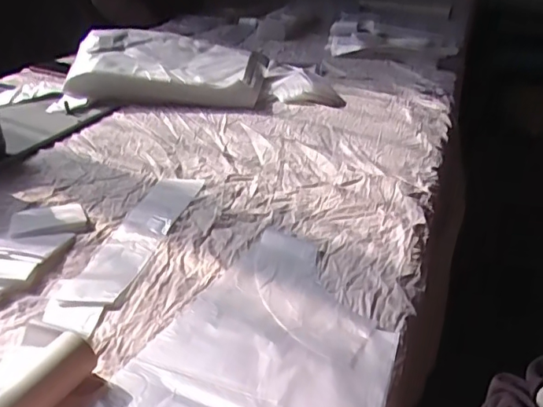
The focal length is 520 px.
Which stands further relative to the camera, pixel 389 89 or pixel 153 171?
pixel 389 89

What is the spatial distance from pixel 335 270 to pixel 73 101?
67.3cm

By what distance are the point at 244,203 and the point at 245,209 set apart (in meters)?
0.012

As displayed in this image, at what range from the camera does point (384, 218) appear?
0.643 meters

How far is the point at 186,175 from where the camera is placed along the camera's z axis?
2.468 feet

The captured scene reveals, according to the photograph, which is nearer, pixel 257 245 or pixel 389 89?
pixel 257 245

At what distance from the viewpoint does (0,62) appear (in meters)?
1.908

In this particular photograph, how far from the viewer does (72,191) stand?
0.701 metres

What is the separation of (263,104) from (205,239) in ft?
1.537

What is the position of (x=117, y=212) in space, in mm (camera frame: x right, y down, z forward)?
(-194, 11, 649)

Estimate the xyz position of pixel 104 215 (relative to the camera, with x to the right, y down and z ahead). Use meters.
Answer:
(-0.210, 0.015, 0.648)

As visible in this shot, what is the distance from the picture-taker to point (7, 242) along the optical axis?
57.4 cm

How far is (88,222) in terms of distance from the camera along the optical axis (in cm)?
62.8

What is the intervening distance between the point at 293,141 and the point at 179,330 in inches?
17.47

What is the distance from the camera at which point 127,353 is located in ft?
1.475

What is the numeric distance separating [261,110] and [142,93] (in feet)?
0.744

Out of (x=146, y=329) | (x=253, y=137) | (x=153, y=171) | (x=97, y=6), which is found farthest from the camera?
(x=97, y=6)

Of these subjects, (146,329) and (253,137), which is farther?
(253,137)

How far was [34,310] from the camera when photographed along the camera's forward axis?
49.8cm

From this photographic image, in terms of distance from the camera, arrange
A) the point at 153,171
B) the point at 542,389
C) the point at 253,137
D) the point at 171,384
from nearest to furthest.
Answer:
the point at 542,389
the point at 171,384
the point at 153,171
the point at 253,137

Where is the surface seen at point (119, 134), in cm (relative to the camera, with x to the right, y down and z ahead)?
(-25.8, -11.6, 87.2)

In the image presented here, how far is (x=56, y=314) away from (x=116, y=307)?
56 millimetres

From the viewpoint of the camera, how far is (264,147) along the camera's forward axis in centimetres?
81.4
